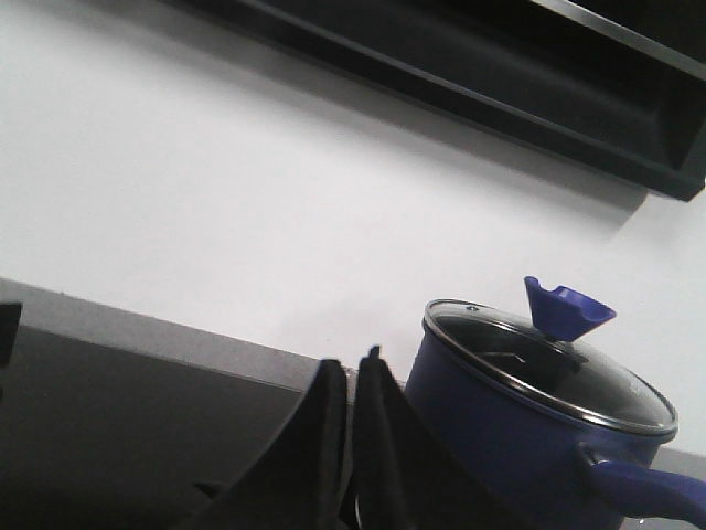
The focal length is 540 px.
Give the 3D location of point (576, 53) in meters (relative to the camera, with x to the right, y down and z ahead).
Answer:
(0.229, -0.195, 0.565)

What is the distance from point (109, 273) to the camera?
0.571 meters

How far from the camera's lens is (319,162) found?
577mm

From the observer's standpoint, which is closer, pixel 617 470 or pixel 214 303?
pixel 617 470

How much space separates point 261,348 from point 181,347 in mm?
91

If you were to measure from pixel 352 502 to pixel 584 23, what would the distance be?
1.740 feet

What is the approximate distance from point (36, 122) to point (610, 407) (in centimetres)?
54.3

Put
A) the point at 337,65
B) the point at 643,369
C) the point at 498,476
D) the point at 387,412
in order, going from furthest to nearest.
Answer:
the point at 643,369 → the point at 337,65 → the point at 498,476 → the point at 387,412

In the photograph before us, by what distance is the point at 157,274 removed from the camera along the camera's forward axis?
1.894ft

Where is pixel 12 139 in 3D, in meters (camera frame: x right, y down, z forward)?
(-0.329, -0.100, 0.531)

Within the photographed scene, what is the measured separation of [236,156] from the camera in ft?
1.847

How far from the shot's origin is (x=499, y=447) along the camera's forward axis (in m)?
0.308

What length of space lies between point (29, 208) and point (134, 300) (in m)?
0.136

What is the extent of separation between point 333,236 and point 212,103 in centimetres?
18.5

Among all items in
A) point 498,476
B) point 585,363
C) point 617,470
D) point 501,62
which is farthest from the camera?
point 501,62

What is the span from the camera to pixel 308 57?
53.9 cm

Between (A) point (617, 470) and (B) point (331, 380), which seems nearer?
(B) point (331, 380)

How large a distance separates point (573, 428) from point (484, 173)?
358mm

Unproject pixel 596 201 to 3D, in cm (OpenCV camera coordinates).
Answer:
(27.8, -4.8, 62.8)

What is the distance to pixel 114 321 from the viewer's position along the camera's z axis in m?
0.547

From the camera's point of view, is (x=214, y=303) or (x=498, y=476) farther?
(x=214, y=303)

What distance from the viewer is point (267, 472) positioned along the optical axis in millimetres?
65

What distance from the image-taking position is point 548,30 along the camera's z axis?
0.553 m
